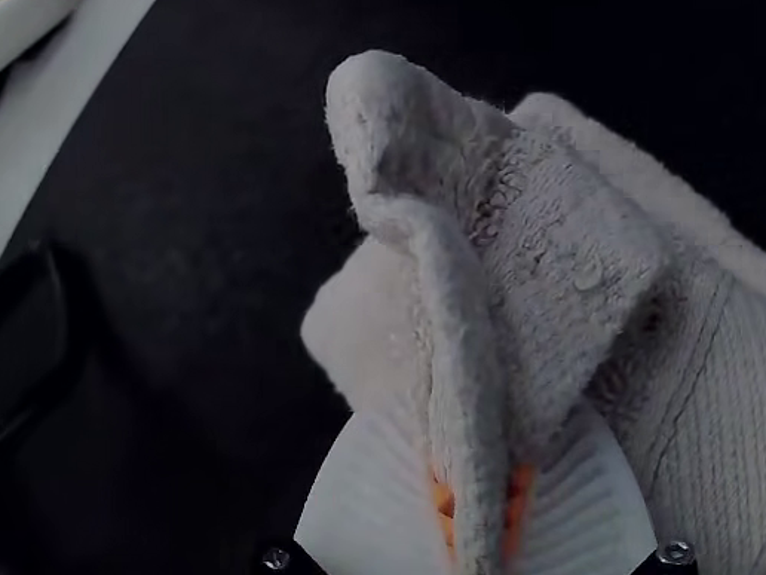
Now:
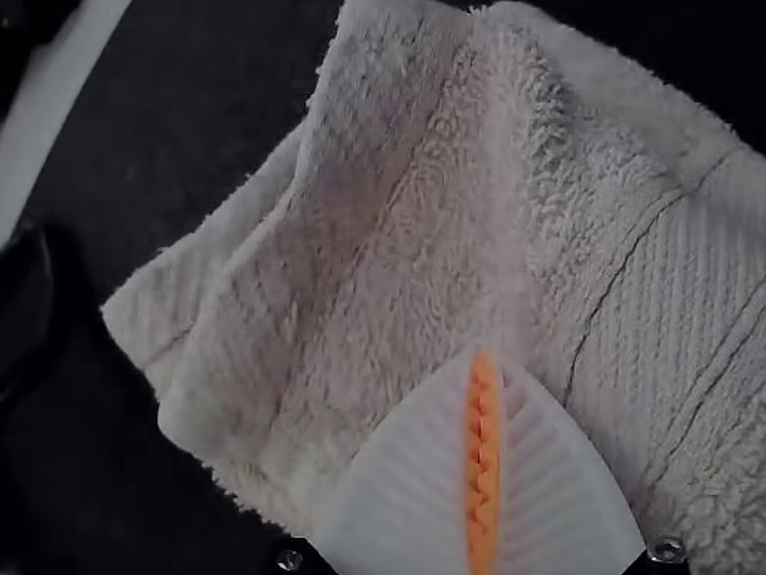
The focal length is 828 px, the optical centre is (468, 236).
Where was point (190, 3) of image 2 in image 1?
[199, 45]
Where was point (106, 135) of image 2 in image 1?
[112, 165]
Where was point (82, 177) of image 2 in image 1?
[87, 202]
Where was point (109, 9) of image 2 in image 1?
[103, 35]
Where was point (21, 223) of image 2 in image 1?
[18, 240]
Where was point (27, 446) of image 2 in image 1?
[33, 455]
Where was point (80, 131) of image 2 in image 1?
[82, 157]
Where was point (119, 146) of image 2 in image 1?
[127, 177]
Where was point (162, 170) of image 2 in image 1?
[177, 206]
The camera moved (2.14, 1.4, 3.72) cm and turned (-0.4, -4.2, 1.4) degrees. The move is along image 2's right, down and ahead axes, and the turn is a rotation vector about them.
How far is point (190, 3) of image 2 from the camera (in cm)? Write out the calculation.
Match in image 1: (199, 45)
Lens distortion: too large to triangulate
Depth by eye ≈ 34.5 cm
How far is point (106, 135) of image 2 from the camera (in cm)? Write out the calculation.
Match in image 1: (112, 165)
Lens distortion: too large to triangulate
Depth by eye ≈ 37.2 cm
